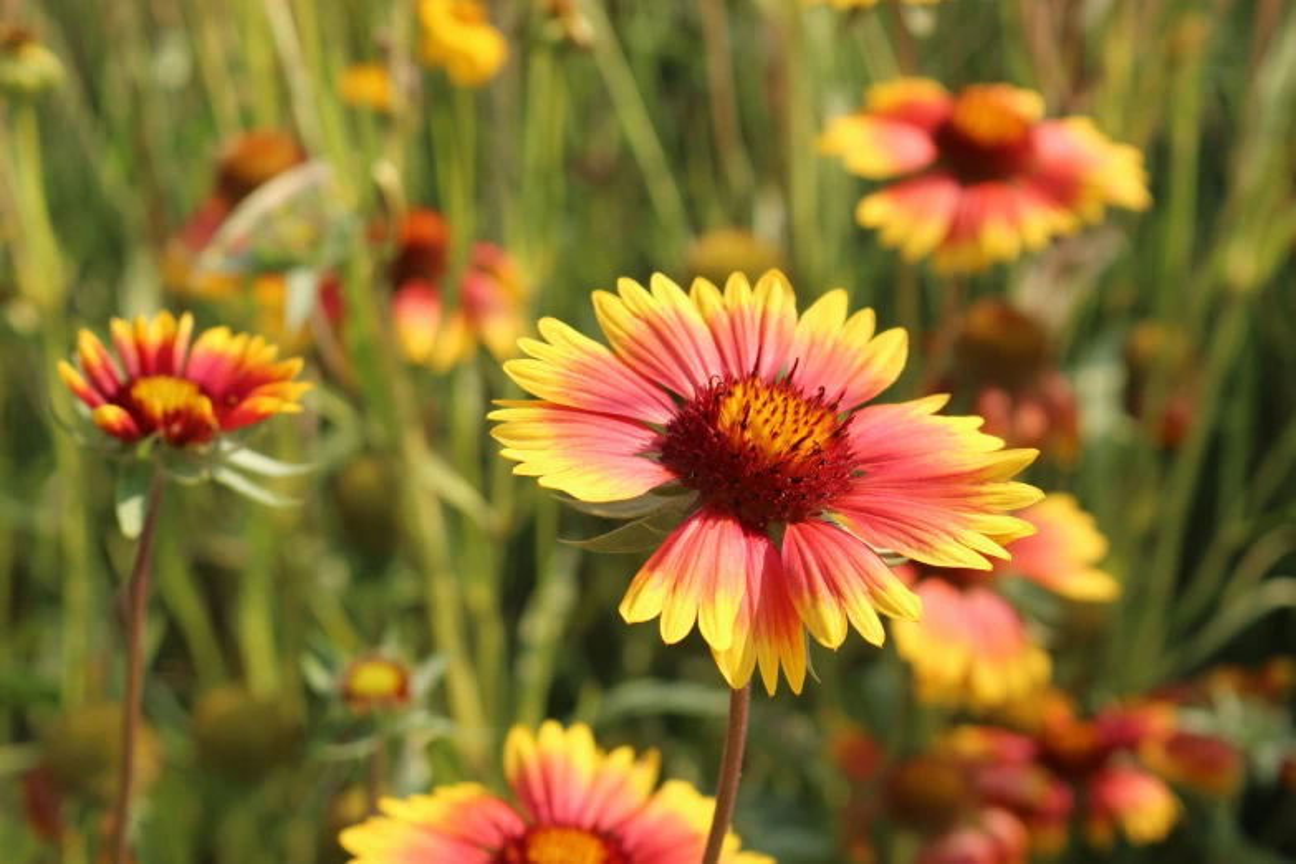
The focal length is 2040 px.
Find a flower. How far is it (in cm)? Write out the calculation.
Pixel: (760, 460)
Edges: (512, 361), (1003, 555)
Span in pixels = √((1003 - 512)² + (555 - 361)²) = 528 px
True span ≈ 6.3 cm
Distance = focal length · true span / span in pixels = 2040 · 6.3 / 528 = 24.3 cm
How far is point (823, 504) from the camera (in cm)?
24.4
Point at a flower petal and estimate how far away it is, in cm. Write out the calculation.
Pixel: (934, 485)
Edges: (851, 444), (1028, 533)
Span in pixels = √((1028 - 851)² + (533 - 444)²) = 198 px
True span ≈ 2.3 cm
Distance = focal length · true span / span in pixels = 2040 · 2.3 / 198 = 23.7 cm
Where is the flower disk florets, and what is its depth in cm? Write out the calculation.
Pixel: (760, 449)
Edges: (666, 432), (853, 465)
Span in pixels = √((853 - 666)² + (465 - 432)²) = 190 px
True span ≈ 2.3 cm
Distance = focal length · true span / span in pixels = 2040 · 2.3 / 190 = 24.7 cm
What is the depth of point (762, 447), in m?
0.242
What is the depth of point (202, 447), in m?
0.256
